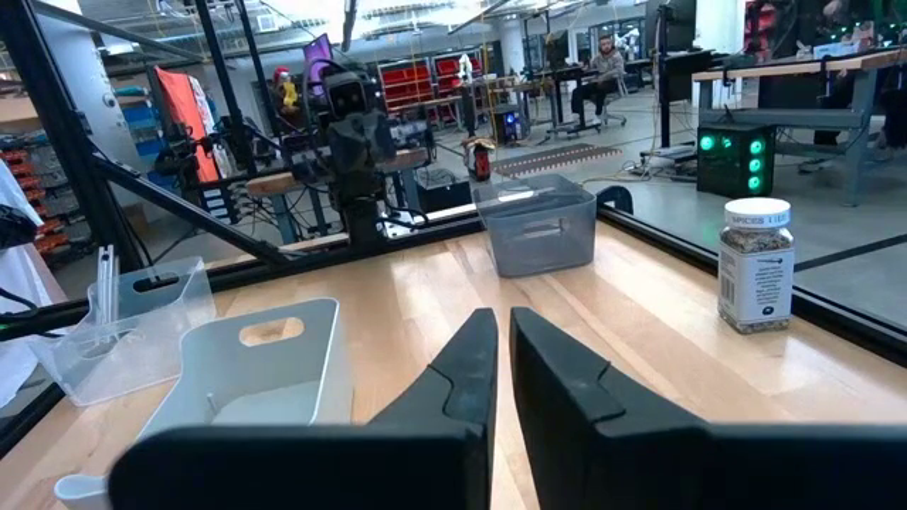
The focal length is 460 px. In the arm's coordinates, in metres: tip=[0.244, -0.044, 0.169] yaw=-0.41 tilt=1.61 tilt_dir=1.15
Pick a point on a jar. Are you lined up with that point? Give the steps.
Jar: at (757, 240)
Spot straight below the gripper: below the image
Error right in the image ≈ 0.221 m
Error up in the image ≈ 0.252 m
Image right, in the arm's axes = (cos(yaw), sin(yaw)) = (cos(-0.41), sin(-0.41)) = (0.917, -0.399)
Image up, in the arm's axes = (-sin(yaw), cos(yaw)) = (0.399, 0.917)
Move = error right × image right + error up × image up = 0.221 × (0.917, -0.399) + 0.252 × (0.399, 0.917) = (0.303, 0.143) m
Goal = tip + move = (0.244, -0.044) + (0.303, 0.143) = (0.547, 0.099) m
Distance to move = √(0.303² + 0.143²) = 0.335 m
Lined up (within 0.02 m)? 0.335 ≥ 0.02, so no
